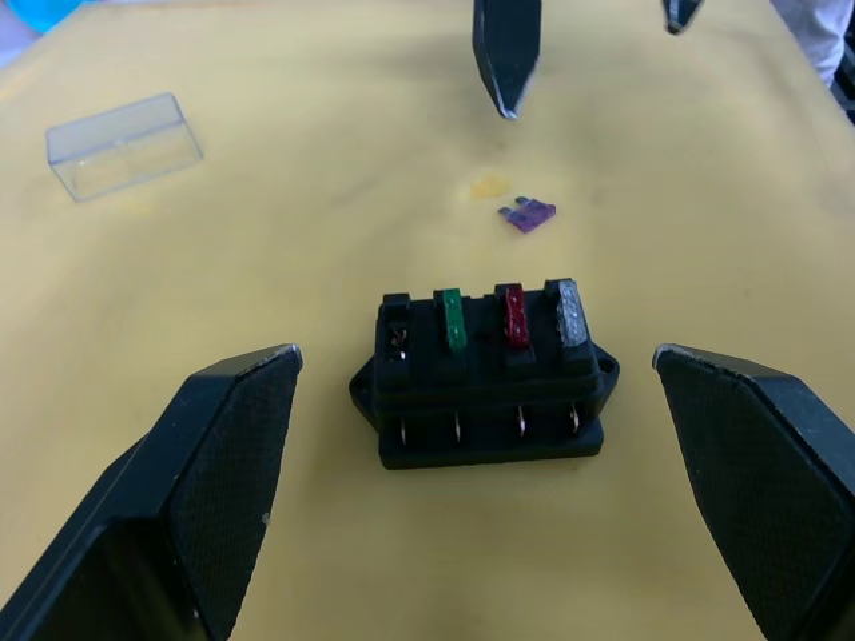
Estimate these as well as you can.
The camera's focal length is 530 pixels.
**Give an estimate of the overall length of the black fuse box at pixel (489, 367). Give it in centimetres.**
About 8.3 centimetres.

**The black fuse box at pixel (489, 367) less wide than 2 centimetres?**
No.

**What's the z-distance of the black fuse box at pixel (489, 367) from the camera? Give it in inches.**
About 5.5 inches.

